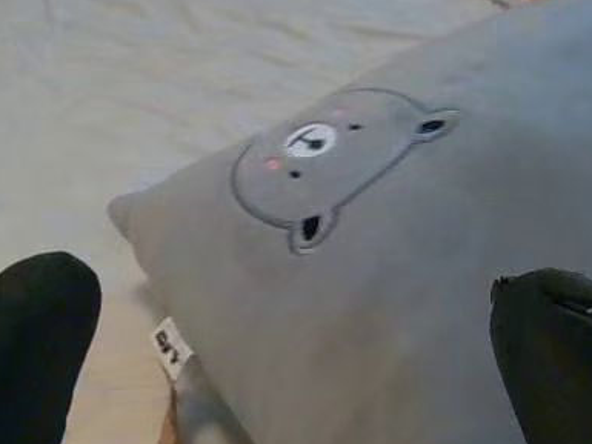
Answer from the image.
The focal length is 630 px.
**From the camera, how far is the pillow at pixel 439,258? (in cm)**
18.4 centimetres

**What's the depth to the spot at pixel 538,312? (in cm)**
9.2 centimetres

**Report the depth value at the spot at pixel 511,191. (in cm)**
18.9 centimetres

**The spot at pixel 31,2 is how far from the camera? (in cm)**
82.1 centimetres

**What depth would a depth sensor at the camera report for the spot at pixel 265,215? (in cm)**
22.9 centimetres

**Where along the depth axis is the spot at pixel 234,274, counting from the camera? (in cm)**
23.0 centimetres

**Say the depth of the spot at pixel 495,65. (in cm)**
23.9 centimetres

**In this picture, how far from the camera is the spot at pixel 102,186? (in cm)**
47.0 centimetres

